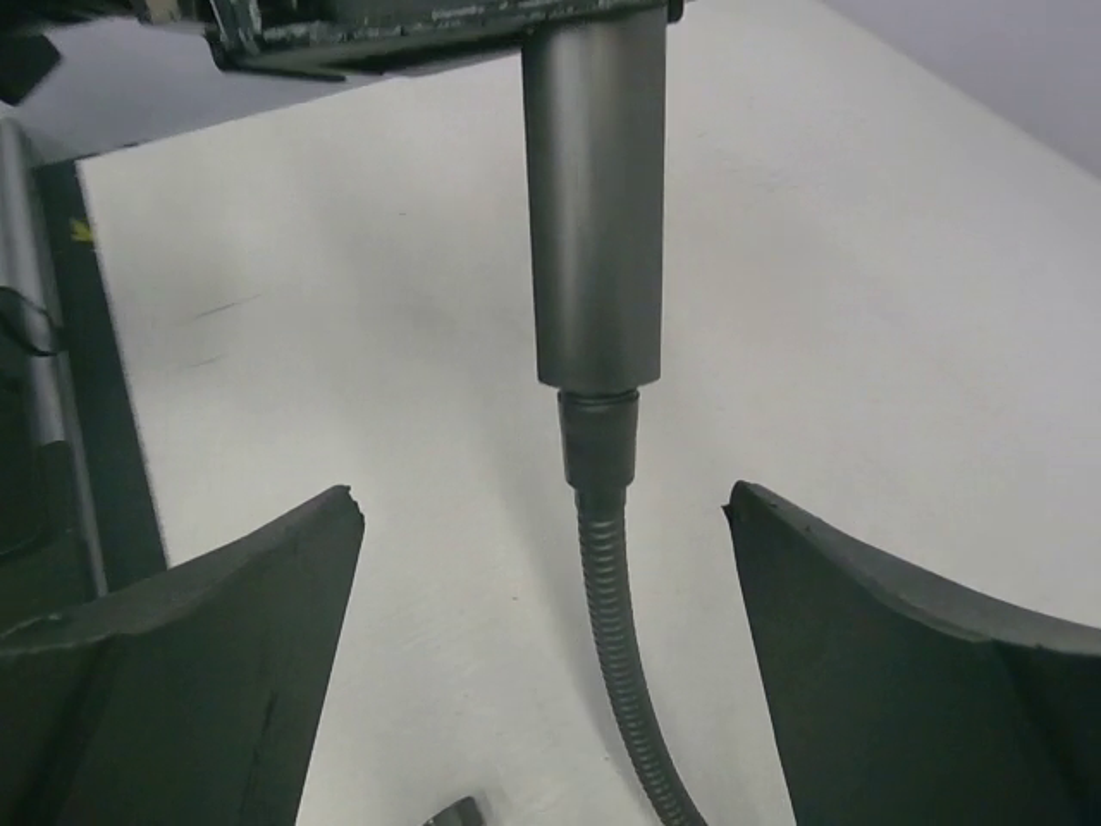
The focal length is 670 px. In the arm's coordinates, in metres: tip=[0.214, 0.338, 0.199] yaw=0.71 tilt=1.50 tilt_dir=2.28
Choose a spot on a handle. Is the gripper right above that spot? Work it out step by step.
Handle: pixel (594, 207)
Spot straight below the gripper: (544, 698)
Offset right in the image ≈ 0.010 m
Offset up in the image ≈ 0.053 m
Image right, in the arm's axes = (cos(yaw), sin(yaw)) = (cos(0.71), sin(0.71)) = (0.758, 0.652)
Image up, in the arm's axes = (-sin(yaw), cos(yaw)) = (-0.652, 0.758)
Move = offset right · image right + offset up · image up = 0.010 · (0.758, 0.652) + 0.053 · (-0.652, 0.758) = (-0.027, 0.047) m
Target = tip + move = (0.214, 0.338) + (-0.027, 0.047) = (0.187, 0.385) m
Distance to move = √((-0.027)² + 0.047²) = 0.054 m
Lined up (within 0.02 m)? 0.054 ≥ 0.02, so no
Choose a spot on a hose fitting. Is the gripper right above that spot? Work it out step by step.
Hose fitting: pixel (601, 444)
Spot straight below the gripper: (544, 698)
Offset right in the image ≈ 0.015 m
Offset up in the image ≈ 0.023 m
Image right, in the arm's axes = (cos(yaw), sin(yaw)) = (cos(0.71), sin(0.71)) = (0.758, 0.652)
Image up, in the arm's axes = (-sin(yaw), cos(yaw)) = (-0.652, 0.758)
Move = offset right · image right + offset up · image up = 0.015 · (0.758, 0.652) + 0.023 · (-0.652, 0.758) = (-0.004, 0.027) m
Target = tip + move = (0.214, 0.338) + (-0.004, 0.027) = (0.210, 0.365) m
Distance to move = √((-0.004)² + 0.027²) = 0.027 m
Lined up (within 0.02 m)? 0.027 ≥ 0.02, so no
